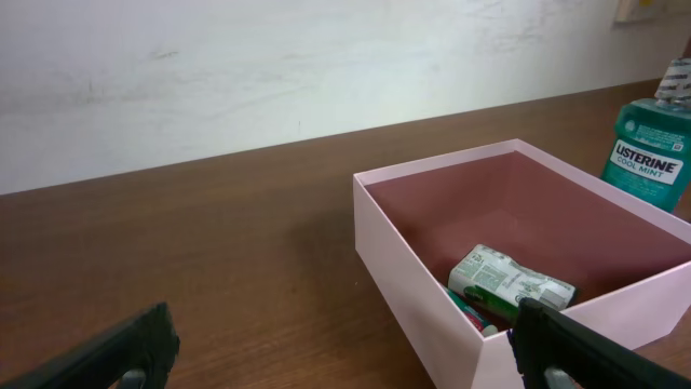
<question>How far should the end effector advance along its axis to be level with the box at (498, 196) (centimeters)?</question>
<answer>29.2</answer>
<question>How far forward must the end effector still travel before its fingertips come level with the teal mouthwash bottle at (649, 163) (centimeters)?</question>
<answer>24.1</answer>
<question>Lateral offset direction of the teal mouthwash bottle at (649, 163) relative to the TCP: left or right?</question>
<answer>right</answer>
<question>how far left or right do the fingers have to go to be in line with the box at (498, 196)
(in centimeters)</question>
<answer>right 17.5</answer>
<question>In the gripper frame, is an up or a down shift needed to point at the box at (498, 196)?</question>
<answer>down</answer>
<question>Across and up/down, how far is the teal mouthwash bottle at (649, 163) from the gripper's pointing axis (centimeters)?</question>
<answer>right 28.9; down 4.6</answer>
